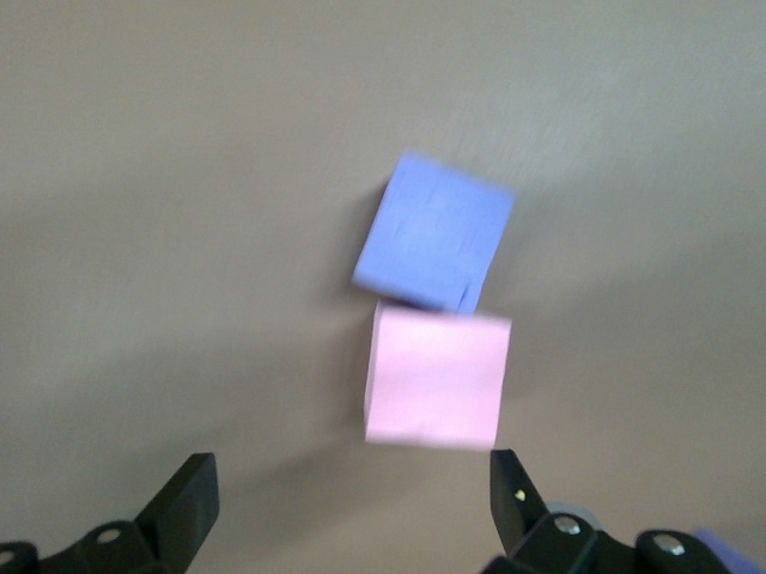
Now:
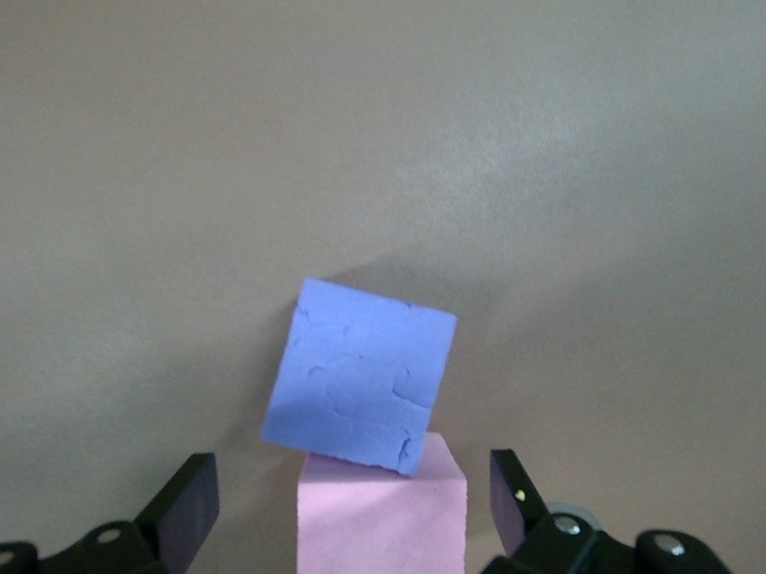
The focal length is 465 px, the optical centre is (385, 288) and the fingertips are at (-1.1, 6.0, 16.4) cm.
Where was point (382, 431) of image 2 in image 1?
[448, 280]
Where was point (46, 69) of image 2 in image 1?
out of view
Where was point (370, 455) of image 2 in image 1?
[439, 295]
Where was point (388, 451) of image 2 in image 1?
[452, 296]
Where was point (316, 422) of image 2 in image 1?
[399, 267]
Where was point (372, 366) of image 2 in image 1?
[446, 230]
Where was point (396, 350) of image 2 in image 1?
[466, 219]
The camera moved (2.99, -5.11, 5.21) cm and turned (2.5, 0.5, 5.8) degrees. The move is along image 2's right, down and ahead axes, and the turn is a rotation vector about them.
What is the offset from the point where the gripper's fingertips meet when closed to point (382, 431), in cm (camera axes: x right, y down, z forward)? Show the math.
In image 1: (448, 280)
Lens distortion: small
Corrected for the turn = (448, 280) rotated by (-2.5, -0.5, -5.8) degrees = (444, 294)
Disparity in y = 294 - 431 = -137 px
Pixels from centre = 294 - 288 = 6 px
Depth = (focal length × move down - pixels from centre × move ahead) / disparity = (465 × (-5.11) - 6 × 5.21) / (-137) = (-2376.15 - 31.26) / (-137) = -2407.41 / (-137) = 17.6 cm
Right of the camera = (x - centre x) × depth / focal length = (382 - 385) × 17.6 / 465 = -0.1 cm
Down from the camera = (y - centre y) × depth / focal length = (431 - 288) × 17.6 / 465 = 5.4 cm
From the fingertips = (right, down, depth) - fingertips = (-0.1, 5.4, 17.6) - (-1.1, 6.0, 16.4) = (1.0, -0.6, 1.2) cm
Between the fingers? maybe
